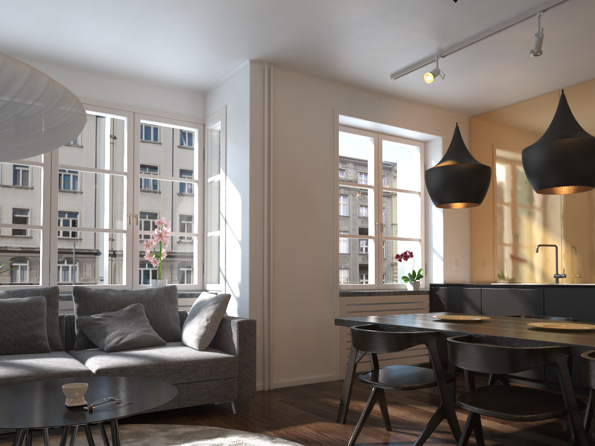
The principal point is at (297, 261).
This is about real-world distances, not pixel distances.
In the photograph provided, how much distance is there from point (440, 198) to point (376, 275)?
2.22 m

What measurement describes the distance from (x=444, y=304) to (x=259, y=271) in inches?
81.9

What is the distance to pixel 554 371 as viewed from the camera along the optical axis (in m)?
4.29

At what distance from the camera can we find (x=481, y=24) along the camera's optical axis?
374cm

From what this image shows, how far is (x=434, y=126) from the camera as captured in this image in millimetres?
5586

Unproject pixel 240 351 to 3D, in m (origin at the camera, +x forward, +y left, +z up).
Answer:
(3.60, 0.40, -0.63)

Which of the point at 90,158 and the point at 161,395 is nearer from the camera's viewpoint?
the point at 161,395

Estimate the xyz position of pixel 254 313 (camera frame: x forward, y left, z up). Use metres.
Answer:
(4.31, 0.36, -0.43)

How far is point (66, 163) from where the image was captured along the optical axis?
53548 millimetres

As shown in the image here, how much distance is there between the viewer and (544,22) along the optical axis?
3711 millimetres

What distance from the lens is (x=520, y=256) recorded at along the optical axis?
17.5ft

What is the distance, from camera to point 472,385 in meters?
2.52

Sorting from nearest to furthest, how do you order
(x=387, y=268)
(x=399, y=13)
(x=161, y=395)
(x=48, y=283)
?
1. (x=161, y=395)
2. (x=399, y=13)
3. (x=48, y=283)
4. (x=387, y=268)

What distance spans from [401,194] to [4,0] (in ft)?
67.6

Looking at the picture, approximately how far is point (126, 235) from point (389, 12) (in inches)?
113

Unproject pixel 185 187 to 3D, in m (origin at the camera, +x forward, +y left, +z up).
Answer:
(53.81, 11.77, 7.73)

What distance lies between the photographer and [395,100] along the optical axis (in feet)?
17.3

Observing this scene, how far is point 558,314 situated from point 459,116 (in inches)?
103

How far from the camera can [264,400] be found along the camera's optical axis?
397cm

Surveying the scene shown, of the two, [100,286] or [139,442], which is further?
[100,286]

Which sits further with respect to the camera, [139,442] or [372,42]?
[372,42]

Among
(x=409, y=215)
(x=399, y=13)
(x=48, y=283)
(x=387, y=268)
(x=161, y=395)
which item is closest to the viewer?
(x=161, y=395)

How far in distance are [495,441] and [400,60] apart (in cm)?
308
